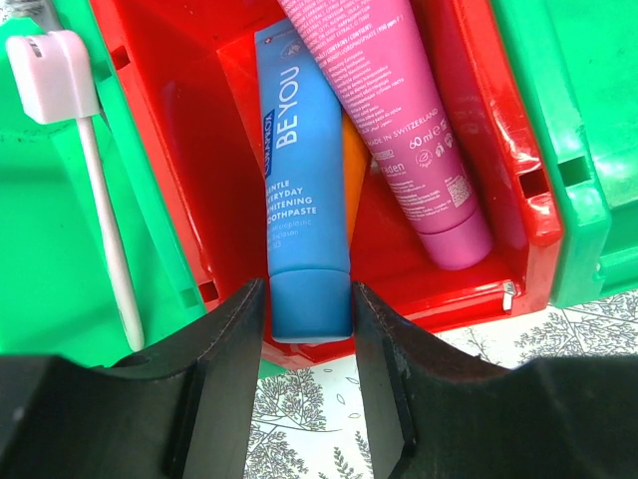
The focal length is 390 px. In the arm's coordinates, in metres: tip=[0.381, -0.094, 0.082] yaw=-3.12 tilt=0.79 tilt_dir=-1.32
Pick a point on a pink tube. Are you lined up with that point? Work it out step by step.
Pink tube: at (364, 44)
Where the gripper would land if lowered straight down: (307, 290)
Offset right in the image ~ 0.019 m
Offset up in the image ~ 0.089 m
Image right, in the arm's axes = (cos(yaw), sin(yaw)) = (cos(-3.12), sin(-3.12)) = (-1.000, -0.022)
Image up, in the arm's axes = (-sin(yaw), cos(yaw)) = (0.022, -1.000)
Move = offset right * image right + offset up * image up = 0.019 * (-1.000, -0.022) + 0.089 * (0.022, -1.000) = (-0.017, -0.089) m
Goal = tip + move = (0.381, -0.094) + (-0.017, -0.089) = (0.364, -0.183) m
Distance to move = sqrt((-0.017)**2 + (-0.089)**2) = 0.091 m
Lined up (within 0.02 m)? 0.091 >= 0.02, so no
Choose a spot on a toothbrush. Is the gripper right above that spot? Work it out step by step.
Toothbrush: at (56, 55)
Where the gripper would land if lowered straight down: (307, 290)
Offset right in the image ~ -0.083 m
Offset up in the image ~ 0.083 m
Image right, in the arm's axes = (cos(yaw), sin(yaw)) = (cos(-3.12), sin(-3.12)) = (-1.000, -0.022)
Image up, in the arm's axes = (-sin(yaw), cos(yaw)) = (0.022, -1.000)
Move = offset right * image right + offset up * image up = -0.083 * (-1.000, -0.022) + 0.083 * (0.022, -1.000) = (0.085, -0.081) m
Goal = tip + move = (0.381, -0.094) + (0.085, -0.081) = (0.466, -0.175) m
Distance to move = sqrt(0.085**2 + (-0.081)**2) = 0.117 m
Lined up (within 0.02 m)? 0.117 >= 0.02, so no
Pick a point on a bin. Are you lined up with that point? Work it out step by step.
Bin: at (186, 74)
Where the gripper would land if lowered straight down: (307, 290)
Offset right in the image ~ -0.059 m
Offset up in the image ~ 0.087 m
Image right, in the arm's axes = (cos(yaw), sin(yaw)) = (cos(-3.12), sin(-3.12)) = (-1.000, -0.022)
Image up, in the arm's axes = (-sin(yaw), cos(yaw)) = (0.022, -1.000)
Move = offset right * image right + offset up * image up = -0.059 * (-1.000, -0.022) + 0.087 * (0.022, -1.000) = (0.061, -0.086) m
Goal = tip + move = (0.381, -0.094) + (0.061, -0.086) = (0.442, -0.180) m
Distance to move = sqrt(0.061**2 + (-0.086)**2) = 0.105 m
Lined up (within 0.02 m)? 0.105 >= 0.02, so no
